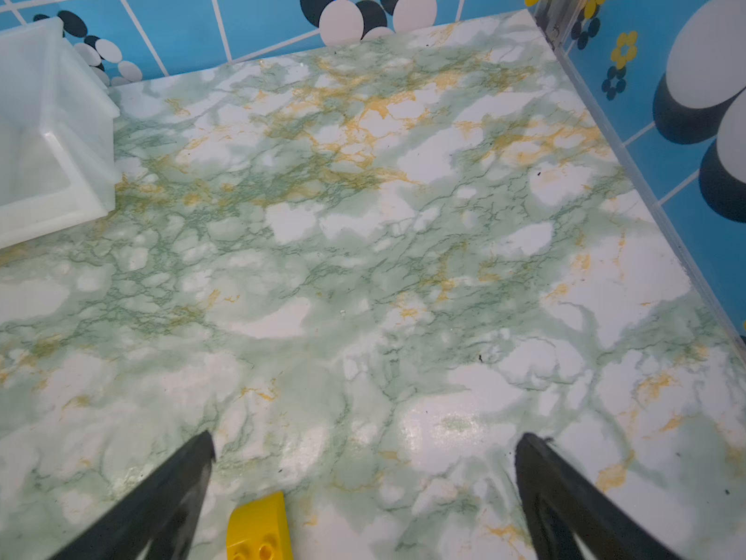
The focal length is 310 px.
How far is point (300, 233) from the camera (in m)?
0.280
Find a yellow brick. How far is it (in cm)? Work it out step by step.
Location: (260, 531)
Endpoints: (226, 533), (287, 525)
Apparent size = sqrt((287 - 226)^2 + (533 - 525)^2) = 62 px
Physical size: about 3.6 cm
Distance = focal length * physical size / apparent size = 310 * 3.6 / 62 = 18.0 cm
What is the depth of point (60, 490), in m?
0.215
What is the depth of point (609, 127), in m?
0.361
